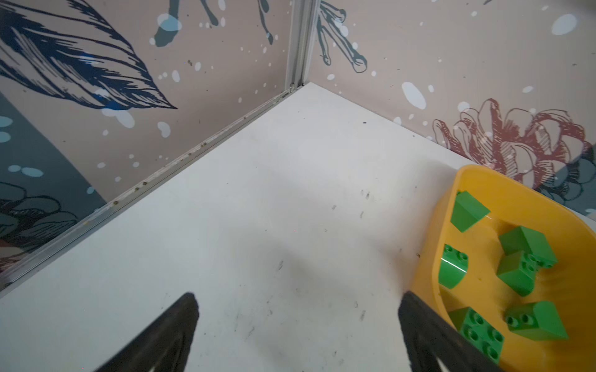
the yellow tub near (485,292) distance from viewpoint: 25 cm
the yellow tub sideways distance from gripper: Right: 23 cm
end effector to the green lego near (532,321) axial: 6 cm
gripper-frame vertical shift to the green lego near (532,321): Down: 12 cm
side shift to align with the green lego near (532,321): Right: 24 cm
